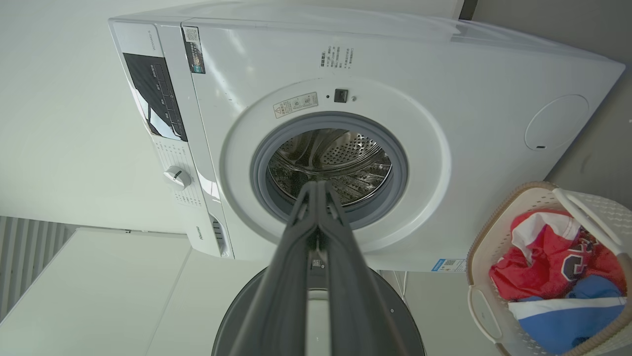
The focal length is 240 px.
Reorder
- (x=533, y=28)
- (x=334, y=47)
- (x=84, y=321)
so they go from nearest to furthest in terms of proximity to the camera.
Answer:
(x=334, y=47)
(x=533, y=28)
(x=84, y=321)

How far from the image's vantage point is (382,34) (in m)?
0.343

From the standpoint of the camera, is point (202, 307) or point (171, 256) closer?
point (202, 307)

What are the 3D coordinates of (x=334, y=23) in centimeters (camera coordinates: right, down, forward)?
(3.4, -25.7, 40.6)

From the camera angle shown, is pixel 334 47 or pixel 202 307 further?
pixel 202 307

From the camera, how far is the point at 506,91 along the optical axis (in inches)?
15.19

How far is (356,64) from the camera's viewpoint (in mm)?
367

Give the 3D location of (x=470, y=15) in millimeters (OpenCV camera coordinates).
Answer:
(532, -545, 803)

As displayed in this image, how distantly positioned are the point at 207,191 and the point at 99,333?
47.94 inches

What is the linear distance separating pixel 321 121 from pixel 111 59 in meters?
0.996

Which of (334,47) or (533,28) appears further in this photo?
(533,28)

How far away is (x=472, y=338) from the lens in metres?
0.728

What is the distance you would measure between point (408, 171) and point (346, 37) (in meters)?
0.299

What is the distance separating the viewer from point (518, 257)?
47.4 centimetres

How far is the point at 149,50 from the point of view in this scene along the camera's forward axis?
0.375 metres

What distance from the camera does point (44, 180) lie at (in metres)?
1.325

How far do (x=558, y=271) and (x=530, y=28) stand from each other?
0.572 metres

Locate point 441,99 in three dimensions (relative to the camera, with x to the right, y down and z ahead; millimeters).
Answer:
(209, -126, 396)

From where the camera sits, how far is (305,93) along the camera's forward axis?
416 mm

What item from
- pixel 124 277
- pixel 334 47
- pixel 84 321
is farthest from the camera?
pixel 124 277

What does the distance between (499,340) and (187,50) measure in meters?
0.746

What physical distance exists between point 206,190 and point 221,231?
0.456 feet

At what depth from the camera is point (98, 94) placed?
3.299 feet
